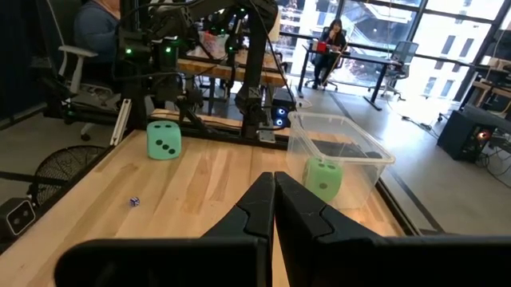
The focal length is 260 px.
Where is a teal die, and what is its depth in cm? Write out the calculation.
Pixel: (164, 131)
Edges: (164, 120), (164, 159)
Apparent size = 159 - 120 = 39 px
Actual size ≈ 10.3 cm
Depth = focal length * actual size / apparent size = 260 * 10.3 / 39 = 68.7 cm
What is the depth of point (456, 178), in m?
2.521
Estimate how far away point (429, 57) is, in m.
4.486
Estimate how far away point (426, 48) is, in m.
4.481
